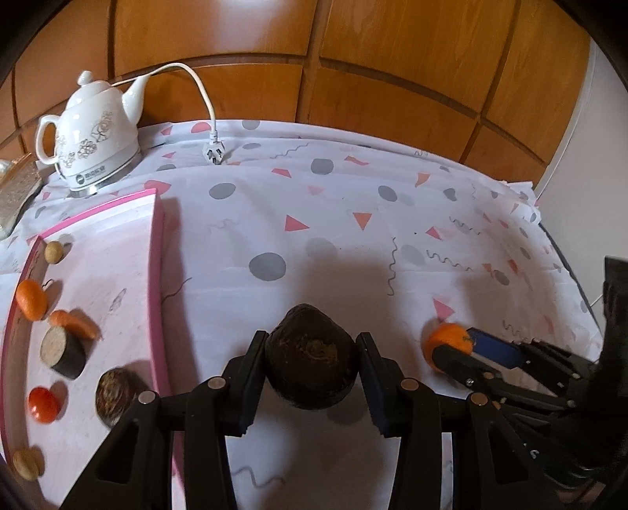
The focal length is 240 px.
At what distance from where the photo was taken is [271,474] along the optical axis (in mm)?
101

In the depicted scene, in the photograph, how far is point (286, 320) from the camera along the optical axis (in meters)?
0.111

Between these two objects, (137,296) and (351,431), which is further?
(137,296)

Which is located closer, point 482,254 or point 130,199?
point 130,199

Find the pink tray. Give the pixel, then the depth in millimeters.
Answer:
(157, 275), 159 millimeters

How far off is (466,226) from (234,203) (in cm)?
33.7

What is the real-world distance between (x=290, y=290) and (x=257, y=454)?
4.78 inches

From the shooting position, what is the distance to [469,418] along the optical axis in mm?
55

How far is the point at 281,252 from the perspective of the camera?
8.28 inches

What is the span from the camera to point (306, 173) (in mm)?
302

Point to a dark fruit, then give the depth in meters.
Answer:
(310, 365), 0.094 meters

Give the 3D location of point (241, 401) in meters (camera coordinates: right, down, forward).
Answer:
(-0.023, 0.043, 0.070)

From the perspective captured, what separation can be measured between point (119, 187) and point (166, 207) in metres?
0.097

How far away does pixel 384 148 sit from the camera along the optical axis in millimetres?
413

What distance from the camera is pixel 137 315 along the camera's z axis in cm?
14.6

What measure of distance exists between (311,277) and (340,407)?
105 mm

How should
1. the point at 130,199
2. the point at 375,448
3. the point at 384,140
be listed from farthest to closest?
the point at 384,140, the point at 130,199, the point at 375,448

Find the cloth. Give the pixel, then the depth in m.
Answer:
(353, 243), 0.240 m

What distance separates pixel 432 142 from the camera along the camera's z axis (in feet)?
1.365

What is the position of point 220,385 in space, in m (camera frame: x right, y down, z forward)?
(-0.032, 0.039, 0.074)
